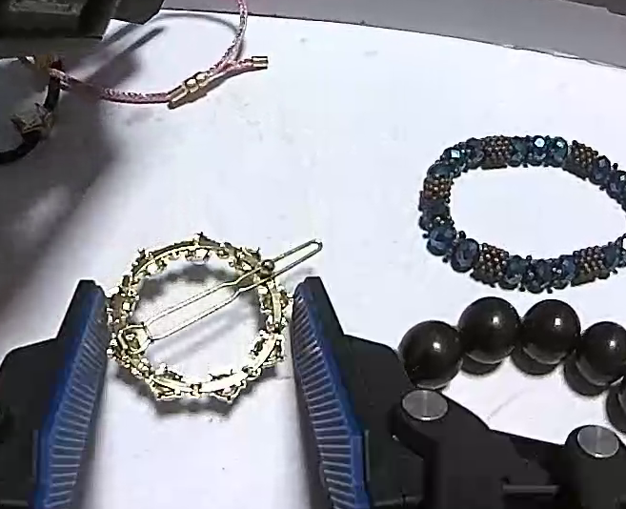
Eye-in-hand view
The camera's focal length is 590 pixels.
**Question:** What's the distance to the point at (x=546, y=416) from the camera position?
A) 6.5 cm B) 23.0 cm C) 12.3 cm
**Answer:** C)

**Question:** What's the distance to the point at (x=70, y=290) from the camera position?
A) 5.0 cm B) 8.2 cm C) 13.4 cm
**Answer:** C)

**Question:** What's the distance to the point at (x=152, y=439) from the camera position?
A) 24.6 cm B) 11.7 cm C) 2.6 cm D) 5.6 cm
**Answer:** B)

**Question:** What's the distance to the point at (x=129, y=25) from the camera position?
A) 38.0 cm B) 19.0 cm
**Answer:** B)

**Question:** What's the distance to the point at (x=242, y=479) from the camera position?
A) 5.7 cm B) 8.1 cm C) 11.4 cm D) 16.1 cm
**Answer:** C)

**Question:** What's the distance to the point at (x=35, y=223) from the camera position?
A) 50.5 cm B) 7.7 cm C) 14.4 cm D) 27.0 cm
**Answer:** C)

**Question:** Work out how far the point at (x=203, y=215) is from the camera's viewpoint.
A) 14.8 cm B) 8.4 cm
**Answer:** A)

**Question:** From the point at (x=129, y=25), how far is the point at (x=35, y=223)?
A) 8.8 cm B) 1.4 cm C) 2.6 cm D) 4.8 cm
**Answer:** A)

